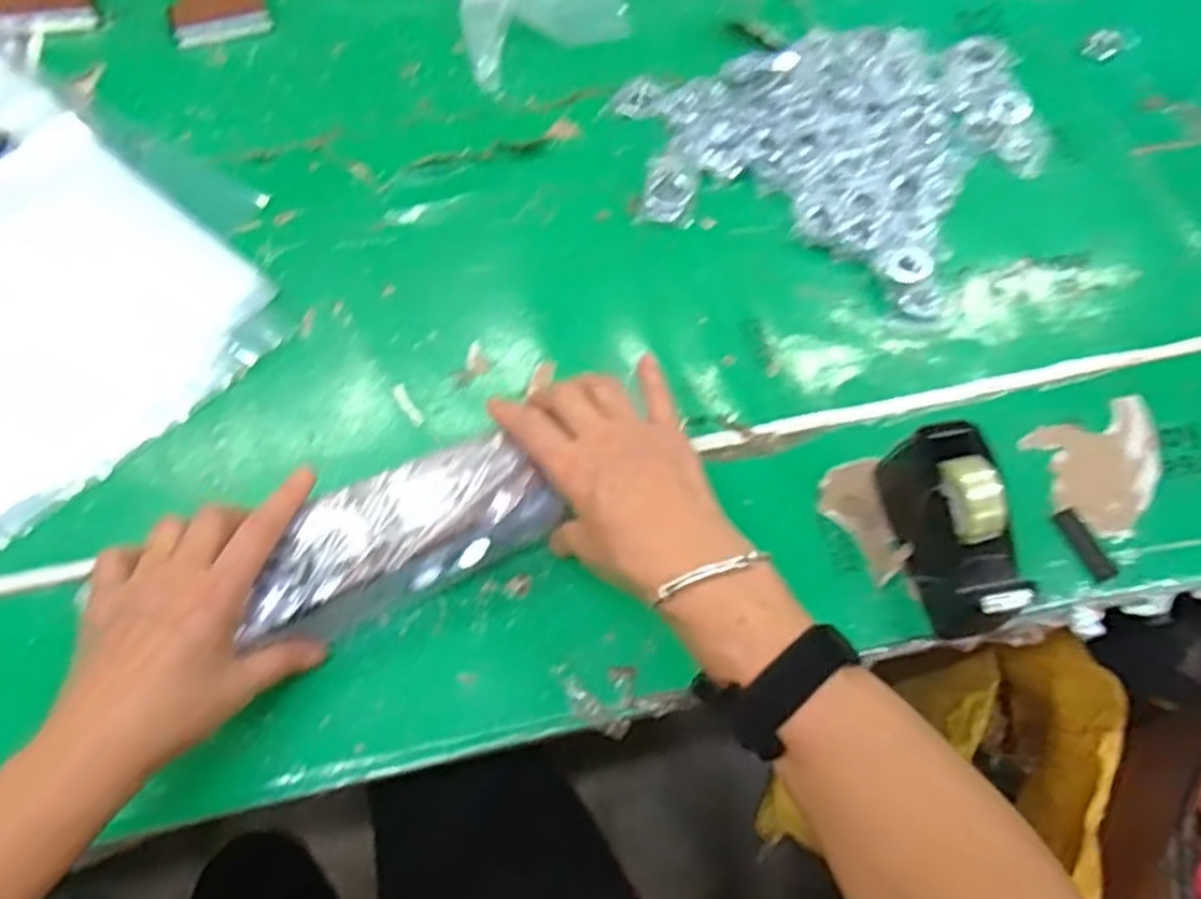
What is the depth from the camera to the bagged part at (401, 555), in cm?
47.7
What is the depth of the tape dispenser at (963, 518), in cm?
47.8
